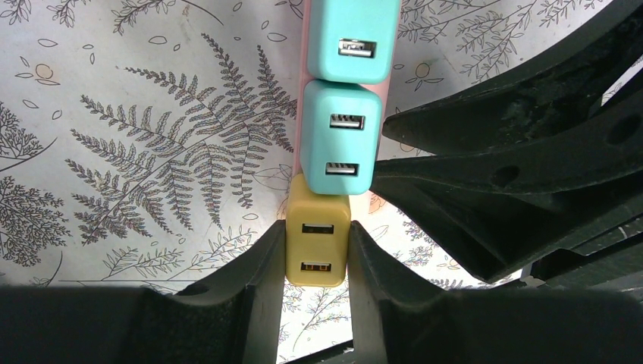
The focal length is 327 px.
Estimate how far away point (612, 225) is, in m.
0.085
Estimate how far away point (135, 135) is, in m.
0.179
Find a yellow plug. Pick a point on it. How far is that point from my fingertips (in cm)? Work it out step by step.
Where the fingertips would meet: pixel (318, 226), depth ≈ 14.9 cm
Yellow plug: pixel (317, 254), depth ≈ 13.3 cm
Forward = object depth - fingertip depth = 13.3 - 14.9 = -1.6 cm
Right of the fingertips ≈ 0.0 cm
Down from the fingertips ≈ 0.9 cm
Total distance = √(forward² + right² + down²) = √((-1.6)² + 0.0² + 0.9²) = 1.8 cm
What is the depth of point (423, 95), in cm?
19.2
